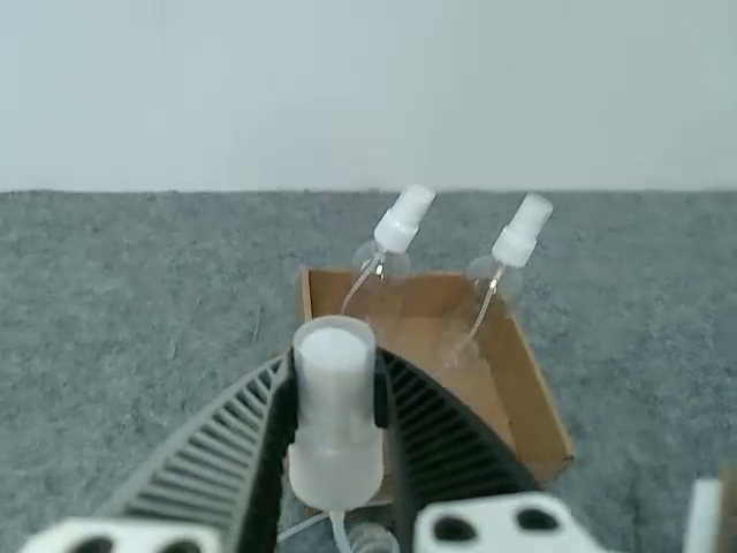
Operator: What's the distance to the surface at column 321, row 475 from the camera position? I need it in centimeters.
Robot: It's about 13.4 cm away.
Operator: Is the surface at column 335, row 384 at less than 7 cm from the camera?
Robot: No
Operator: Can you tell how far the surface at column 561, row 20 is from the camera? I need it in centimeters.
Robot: It's about 44.4 cm away.
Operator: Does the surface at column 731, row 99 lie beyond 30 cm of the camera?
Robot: Yes
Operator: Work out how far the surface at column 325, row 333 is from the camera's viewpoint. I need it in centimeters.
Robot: Close to 12.7 cm.
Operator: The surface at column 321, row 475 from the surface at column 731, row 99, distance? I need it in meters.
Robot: That's roughly 0.601 m.
